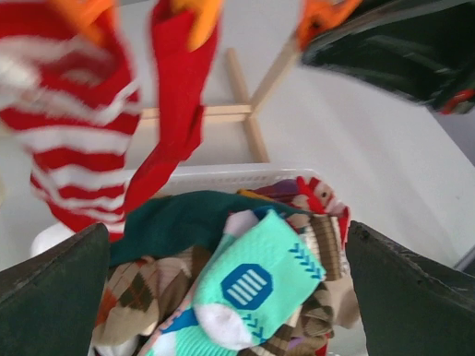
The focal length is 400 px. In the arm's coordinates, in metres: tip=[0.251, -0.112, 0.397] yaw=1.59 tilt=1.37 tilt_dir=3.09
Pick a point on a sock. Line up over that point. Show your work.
Sock: pixel (260, 278)
Going straight down, the gripper lands at: (146, 323)
Offset right in the image: about 0.103 m
Offset up in the image: about 0.043 m
Image right, in the arm's axes = (cos(yaw), sin(yaw)) = (cos(1.59), sin(1.59)) = (-0.019, 1.000)
Image up, in the arm's axes = (-sin(yaw), cos(yaw)) = (-1.000, -0.019)
Move = offset right * image right + offset up * image up = 0.103 * (-0.019, 1.000) + 0.043 * (-1.000, -0.019) = (-0.045, 0.102) m
Target = tip + move = (0.251, -0.112) + (-0.045, 0.102) = (0.206, -0.010) m
Length of the move = sqrt((-0.045)^2 + 0.102^2) = 0.111 m
Lined up before the move (within 0.02 m)? 0.111 >= 0.02, so no
